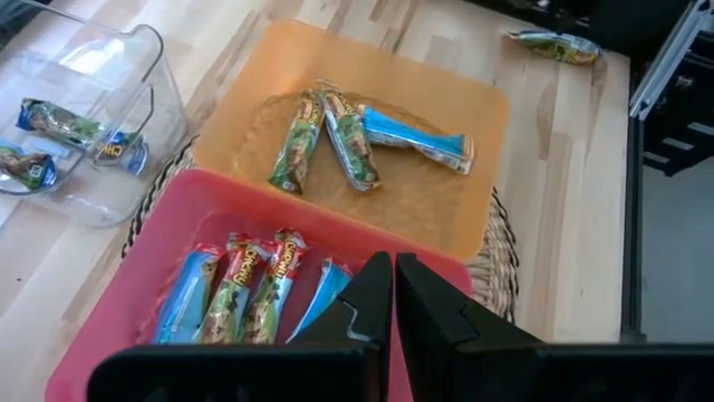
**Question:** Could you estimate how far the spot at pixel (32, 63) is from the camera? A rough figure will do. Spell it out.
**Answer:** Sixteen inches

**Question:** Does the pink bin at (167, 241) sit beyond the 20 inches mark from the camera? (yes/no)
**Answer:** No

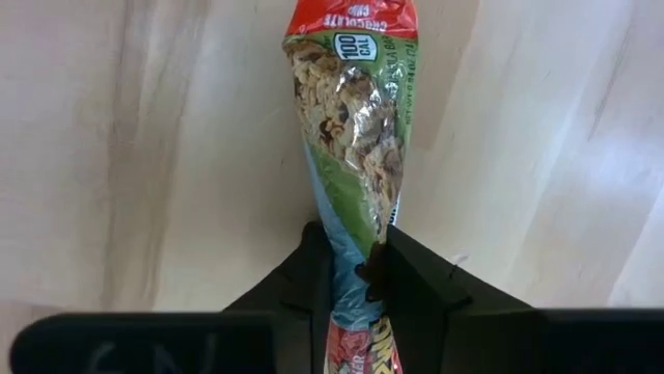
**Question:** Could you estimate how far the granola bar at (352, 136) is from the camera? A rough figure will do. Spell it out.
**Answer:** Three inches

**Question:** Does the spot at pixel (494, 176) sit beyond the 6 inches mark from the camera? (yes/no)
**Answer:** No

